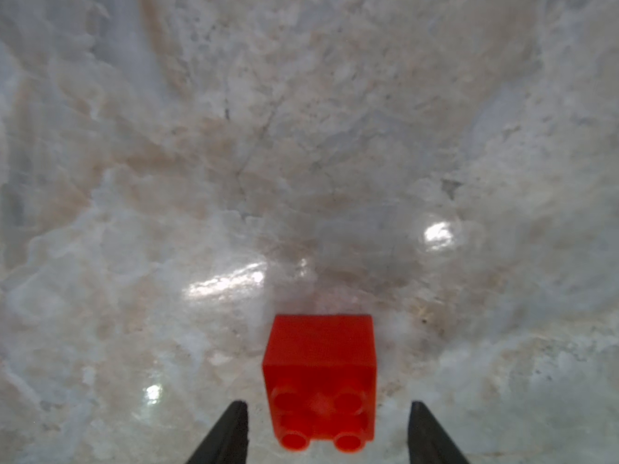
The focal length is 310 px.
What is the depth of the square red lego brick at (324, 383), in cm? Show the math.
Physical span ≈ 3.1 cm
Edges: (265, 383), (375, 383)
Span in pixels = 375 − 265 = 110 px
Depth = focal length × physical span / span in pixels = 310 × 3.1 / 110 = 8.7 cm
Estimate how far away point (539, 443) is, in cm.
12.5
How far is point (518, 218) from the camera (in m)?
0.083
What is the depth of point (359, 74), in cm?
7.0
